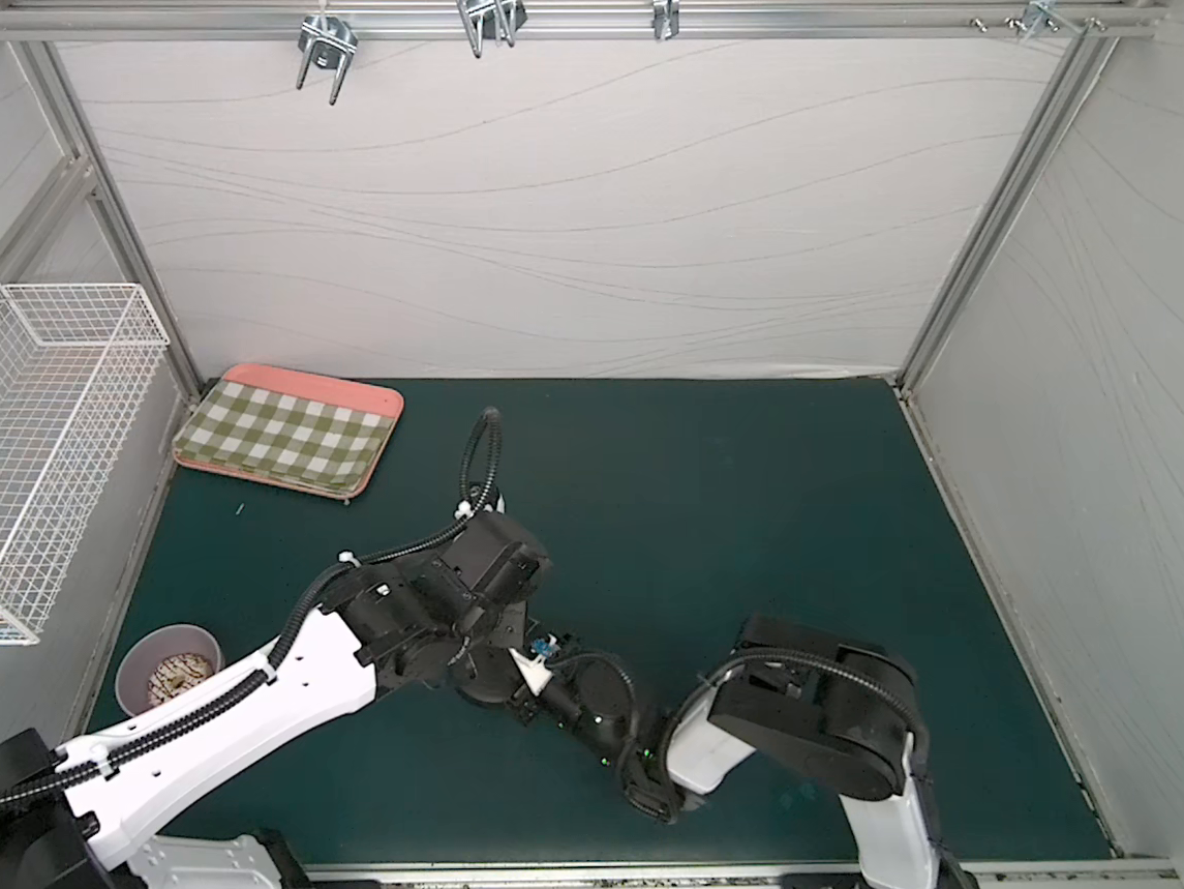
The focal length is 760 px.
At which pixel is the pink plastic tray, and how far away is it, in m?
(287, 383), 1.232 m
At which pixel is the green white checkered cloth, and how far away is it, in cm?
(264, 434), 116.2 cm
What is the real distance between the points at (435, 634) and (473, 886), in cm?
42.3
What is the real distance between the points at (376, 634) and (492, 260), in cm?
72.6
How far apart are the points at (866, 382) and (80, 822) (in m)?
1.21
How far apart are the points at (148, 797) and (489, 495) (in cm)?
29.2
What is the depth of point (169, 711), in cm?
45.2
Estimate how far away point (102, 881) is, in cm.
41.3
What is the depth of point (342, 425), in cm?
116.9
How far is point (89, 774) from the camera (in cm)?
41.3
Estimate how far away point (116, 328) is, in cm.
72.5
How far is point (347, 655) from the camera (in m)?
0.49
